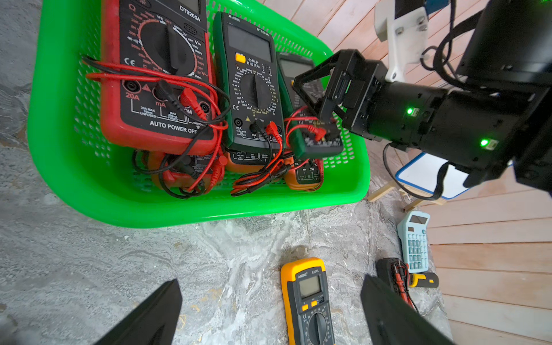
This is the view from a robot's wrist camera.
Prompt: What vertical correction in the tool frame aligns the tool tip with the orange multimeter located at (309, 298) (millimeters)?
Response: Down by 176 mm

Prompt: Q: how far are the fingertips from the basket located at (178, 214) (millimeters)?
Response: 91 mm

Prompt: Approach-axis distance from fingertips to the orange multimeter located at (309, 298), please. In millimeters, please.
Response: 107 mm

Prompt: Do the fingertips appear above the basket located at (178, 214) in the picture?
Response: No

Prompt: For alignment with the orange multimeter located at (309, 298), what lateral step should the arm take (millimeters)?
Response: Right by 54 mm

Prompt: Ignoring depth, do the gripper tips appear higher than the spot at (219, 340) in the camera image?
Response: Yes

